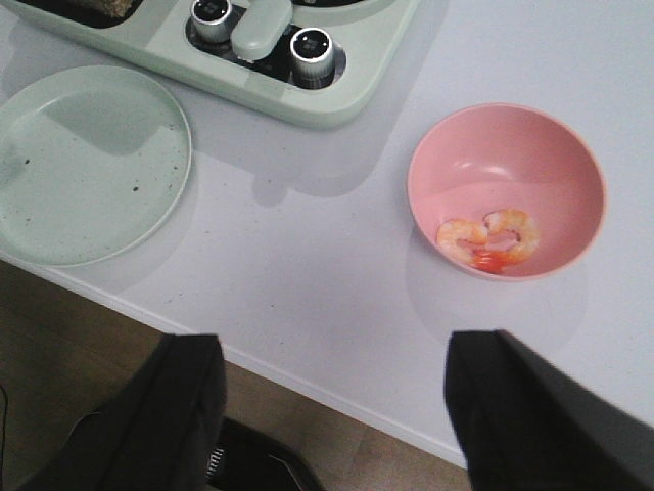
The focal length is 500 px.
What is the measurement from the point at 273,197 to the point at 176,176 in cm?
8.3

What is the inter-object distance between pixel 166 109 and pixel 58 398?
0.987m

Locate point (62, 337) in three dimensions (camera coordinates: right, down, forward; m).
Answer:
(-0.619, 0.245, 1.204)

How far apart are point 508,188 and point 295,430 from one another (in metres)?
0.850

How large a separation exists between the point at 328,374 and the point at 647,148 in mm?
320

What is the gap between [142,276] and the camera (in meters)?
0.399

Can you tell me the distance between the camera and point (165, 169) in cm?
42.5

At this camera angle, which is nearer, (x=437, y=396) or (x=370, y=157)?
(x=437, y=396)

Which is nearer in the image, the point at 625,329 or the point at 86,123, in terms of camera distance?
the point at 625,329

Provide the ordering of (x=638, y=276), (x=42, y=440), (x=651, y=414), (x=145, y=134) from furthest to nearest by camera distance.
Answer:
(x=42, y=440)
(x=145, y=134)
(x=638, y=276)
(x=651, y=414)

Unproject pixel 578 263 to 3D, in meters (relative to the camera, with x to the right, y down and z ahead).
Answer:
(0.196, 0.023, 0.390)

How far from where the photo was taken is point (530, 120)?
1.220 ft

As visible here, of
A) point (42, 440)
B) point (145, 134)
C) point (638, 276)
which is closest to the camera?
point (638, 276)

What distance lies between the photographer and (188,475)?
84mm

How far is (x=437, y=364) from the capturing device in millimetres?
369

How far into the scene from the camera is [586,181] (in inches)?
14.22

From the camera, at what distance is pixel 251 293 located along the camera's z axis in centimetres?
39.2

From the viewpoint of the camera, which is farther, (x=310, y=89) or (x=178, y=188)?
(x=178, y=188)

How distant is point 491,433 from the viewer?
0.085 meters

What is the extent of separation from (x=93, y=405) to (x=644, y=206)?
1.151 metres

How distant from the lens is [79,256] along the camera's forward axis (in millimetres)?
401

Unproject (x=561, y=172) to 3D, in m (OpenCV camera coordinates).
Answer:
(0.177, -0.046, 0.377)

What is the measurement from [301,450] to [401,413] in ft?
2.597
